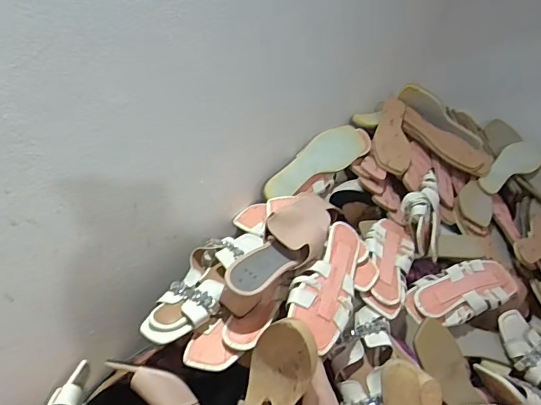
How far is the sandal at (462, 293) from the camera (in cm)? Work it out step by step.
Edge pixels: (410, 314), (509, 272)
Real span ≈ 20.3 cm
Apparent span = √((509 − 410)² + (314 − 272)²) = 108 px
Focal length ≈ 440 px
Distance = focal length × real span / apparent span = 440 × 20.3 / 108 = 82.7 cm
